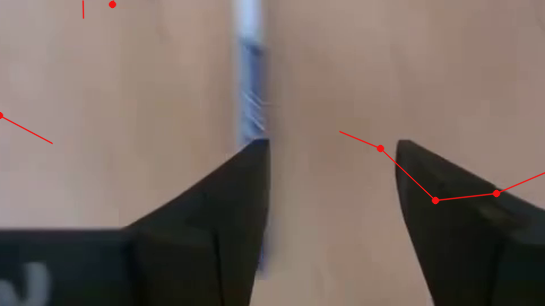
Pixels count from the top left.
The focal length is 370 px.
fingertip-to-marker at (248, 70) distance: 7.5 cm
